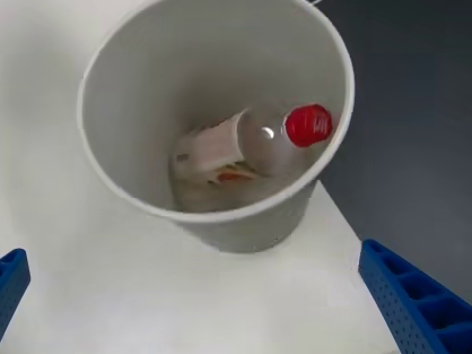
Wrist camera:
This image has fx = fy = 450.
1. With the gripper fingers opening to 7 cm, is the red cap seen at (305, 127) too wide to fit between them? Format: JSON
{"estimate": false}
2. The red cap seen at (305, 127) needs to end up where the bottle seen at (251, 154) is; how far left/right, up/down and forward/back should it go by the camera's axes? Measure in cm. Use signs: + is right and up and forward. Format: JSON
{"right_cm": -3.6, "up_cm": -2.4, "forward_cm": 5.3}
